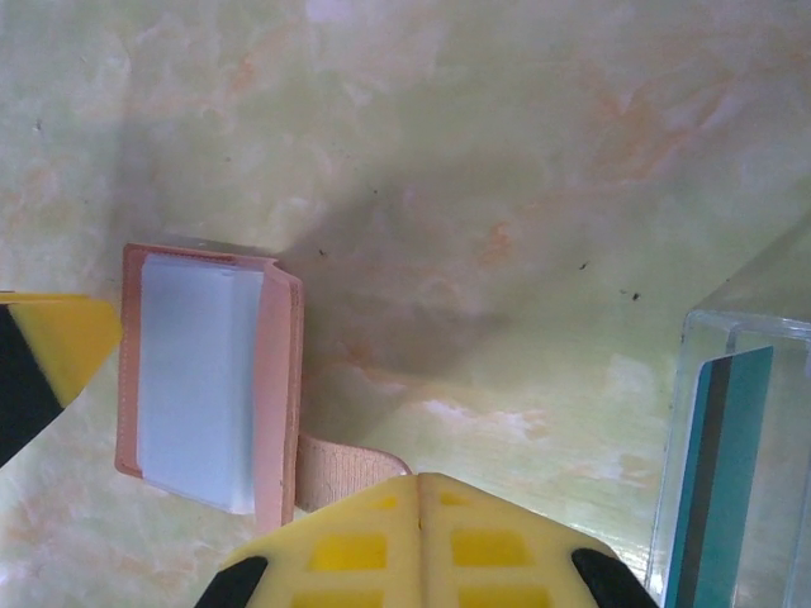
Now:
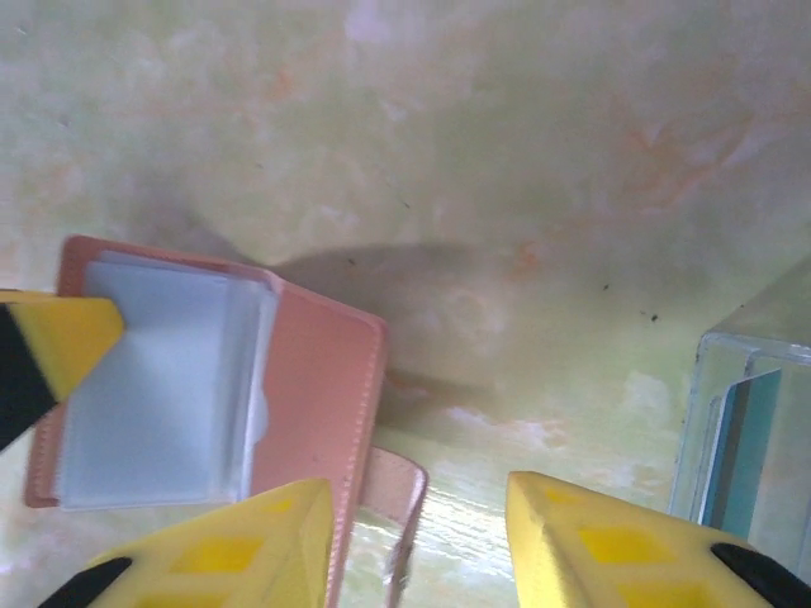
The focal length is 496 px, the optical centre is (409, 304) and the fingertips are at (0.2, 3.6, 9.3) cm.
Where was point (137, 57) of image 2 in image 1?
[104, 55]
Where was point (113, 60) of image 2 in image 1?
[82, 60]
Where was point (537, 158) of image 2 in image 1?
[506, 134]
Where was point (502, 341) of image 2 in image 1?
[478, 329]
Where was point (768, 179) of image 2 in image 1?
[750, 140]
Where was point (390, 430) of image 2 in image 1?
[370, 425]
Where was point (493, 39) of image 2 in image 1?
[455, 11]
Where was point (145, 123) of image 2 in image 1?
[115, 122]
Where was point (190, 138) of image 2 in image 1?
[159, 135]
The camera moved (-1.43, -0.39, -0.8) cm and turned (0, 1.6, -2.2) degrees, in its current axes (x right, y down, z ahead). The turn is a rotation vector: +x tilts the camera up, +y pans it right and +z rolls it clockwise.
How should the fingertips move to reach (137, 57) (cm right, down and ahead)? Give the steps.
Same point in image 1: (104, 55)
Lens distortion: small
With the camera's turn undone = (104, 55) rotated by (0, -1.6, 2.2) degrees = (95, 39)
Parallax in x = 95 - 137 = -42 px
Pixels from centre = 95 - 409 = -314 px
Depth = (focal length · move right - pixels from centre · move ahead) / parallax = (496 · (-1.43) - (-314) · (-0.8)) / (-42) = (-709.28 - 251.2) / (-42) = -960.48 / (-42) = 22.9 cm
Right of the camera ≈ -12.7 cm
Down from the camera ≈ -11.6 cm
From the fingertips = (right, down, depth) - fingertips = (-12.7, -11.6, 22.9) - (0.2, 3.6, 9.3) = (-12.9, -15.2, 13.6) cm
Between the fingers? no
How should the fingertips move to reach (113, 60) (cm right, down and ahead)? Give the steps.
Same point in image 1: (82, 60)
Lens distortion: small
With the camera's turn undone = (82, 60) rotated by (0, -1.6, 2.2) degrees = (72, 43)
Parallax in x = 72 - 113 = -41 px
Pixels from centre = 72 - 409 = -337 px
Depth = (focal length · move right - pixels from centre · move ahead) / parallax = (496 · (-1.43) - (-337) · (-0.8)) / (-41) = (-709.28 - 269.6) / (-41) = -978.88 / (-41) = 23.9 cm
Right of the camera ≈ -14.5 cm
Down from the camera ≈ -12.0 cm
From the fingertips = (right, down, depth) - fingertips = (-14.5, -12.0, 23.9) - (0.2, 3.6, 9.3) = (-14.7, -15.6, 14.6) cm
Between the fingers? no
